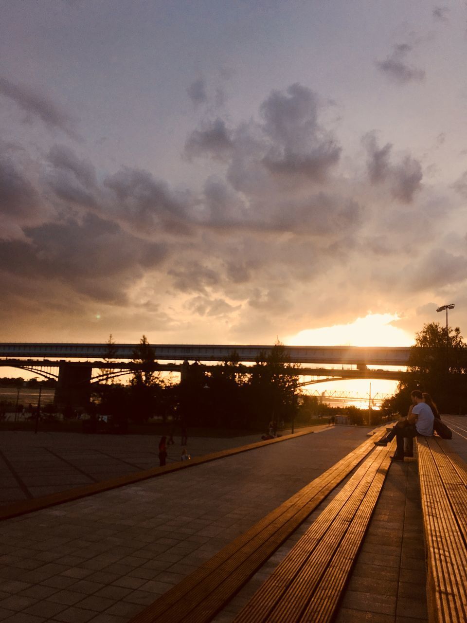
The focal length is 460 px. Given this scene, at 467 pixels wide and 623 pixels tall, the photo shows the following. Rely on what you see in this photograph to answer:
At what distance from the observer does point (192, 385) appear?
4791 cm

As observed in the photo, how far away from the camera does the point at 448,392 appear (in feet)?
183

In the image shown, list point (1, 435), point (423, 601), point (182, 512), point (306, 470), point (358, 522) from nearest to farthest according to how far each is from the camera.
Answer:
1. point (423, 601)
2. point (358, 522)
3. point (182, 512)
4. point (306, 470)
5. point (1, 435)

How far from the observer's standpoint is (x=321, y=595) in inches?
154

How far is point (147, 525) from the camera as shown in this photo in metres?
6.95

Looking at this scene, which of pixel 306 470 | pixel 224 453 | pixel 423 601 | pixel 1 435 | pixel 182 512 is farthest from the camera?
pixel 1 435

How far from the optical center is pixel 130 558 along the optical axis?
5.60 metres

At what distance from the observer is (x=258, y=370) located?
47375 mm

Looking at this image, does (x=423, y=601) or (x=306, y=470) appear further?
(x=306, y=470)

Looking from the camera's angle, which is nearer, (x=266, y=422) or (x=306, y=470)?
(x=306, y=470)

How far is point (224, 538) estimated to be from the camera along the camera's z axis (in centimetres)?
648

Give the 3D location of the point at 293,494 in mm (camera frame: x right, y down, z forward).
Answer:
(1237, 3792, 9547)

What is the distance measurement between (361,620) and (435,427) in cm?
722

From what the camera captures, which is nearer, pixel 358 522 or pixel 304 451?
pixel 358 522

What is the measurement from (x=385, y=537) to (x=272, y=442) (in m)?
14.0

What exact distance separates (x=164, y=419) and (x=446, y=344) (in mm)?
34620

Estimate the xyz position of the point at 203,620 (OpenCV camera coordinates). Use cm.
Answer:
(-24, 248, 368)

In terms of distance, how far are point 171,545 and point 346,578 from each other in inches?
103

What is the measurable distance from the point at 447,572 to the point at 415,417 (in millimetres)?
7020

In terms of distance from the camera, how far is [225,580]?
4.59 m

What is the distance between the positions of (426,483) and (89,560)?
4.65 meters

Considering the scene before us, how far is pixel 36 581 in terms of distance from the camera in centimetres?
484

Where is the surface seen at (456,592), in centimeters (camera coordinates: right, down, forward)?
(151, 191, 312)
